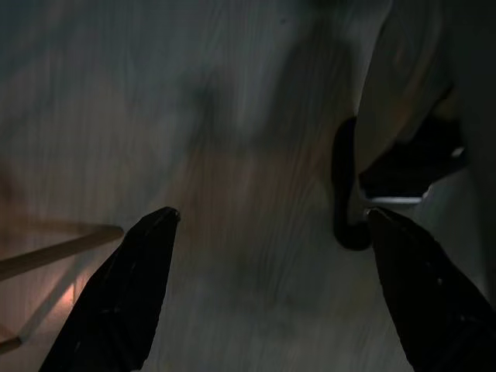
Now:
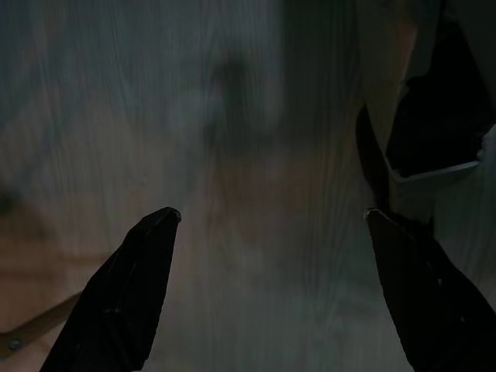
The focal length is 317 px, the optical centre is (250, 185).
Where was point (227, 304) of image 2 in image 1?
[184, 286]
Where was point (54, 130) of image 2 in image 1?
[49, 95]
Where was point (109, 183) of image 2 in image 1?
[93, 154]
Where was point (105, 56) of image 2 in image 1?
[116, 39]
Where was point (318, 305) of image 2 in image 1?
[268, 296]
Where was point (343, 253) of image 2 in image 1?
[297, 250]
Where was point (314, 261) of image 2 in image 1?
[271, 254]
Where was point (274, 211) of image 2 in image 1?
[243, 204]
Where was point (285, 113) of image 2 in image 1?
[268, 119]
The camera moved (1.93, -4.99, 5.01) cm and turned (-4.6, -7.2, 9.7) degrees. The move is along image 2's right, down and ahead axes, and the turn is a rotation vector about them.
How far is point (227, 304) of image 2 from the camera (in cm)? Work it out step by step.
Match in image 1: (184, 286)
Lens distortion: small
With the camera's turn undone = (184, 286) rotated by (4.6, 7.2, -9.7) degrees = (241, 263)
Shift in y = 263 - 304 = -41 px
Pixels from centre = 263 - 185 = 78 px
Depth = (focal length · move down - pixels from centre · move ahead) / shift = (317 · (-4.99) - 78 · 5.01) / (-41) = (-1581.83 - 390.78) / (-41) = -1972.61 / (-41) = 48.1 cm
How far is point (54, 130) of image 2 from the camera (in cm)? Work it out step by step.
Match in image 1: (49, 95)
Lens distortion: small
With the camera's turn undone = (49, 95) rotated by (4.6, 7.2, -9.7) degrees = (84, 105)
Shift in x = 84 - 54 = 30 px
Pixels from centre = 84 - 250 = -166 px
Depth = (focal length · move right - pixels from centre · move ahead) / shift = (317 · 1.93 - (-166) · 5.01) / 30 = (611.81 - (-831.66)) / 30 = 1443.47 / 30 = 48.1 cm
